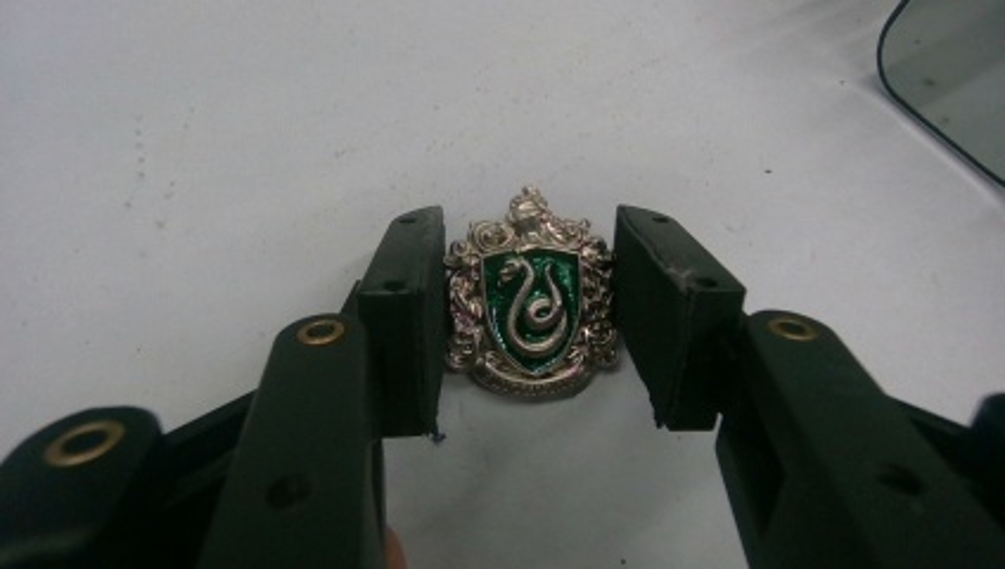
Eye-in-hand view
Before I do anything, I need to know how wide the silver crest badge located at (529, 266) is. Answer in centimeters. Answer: 2.9 centimeters
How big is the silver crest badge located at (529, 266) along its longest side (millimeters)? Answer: 40 millimeters
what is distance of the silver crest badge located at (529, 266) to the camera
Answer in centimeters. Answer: 9.1 centimeters
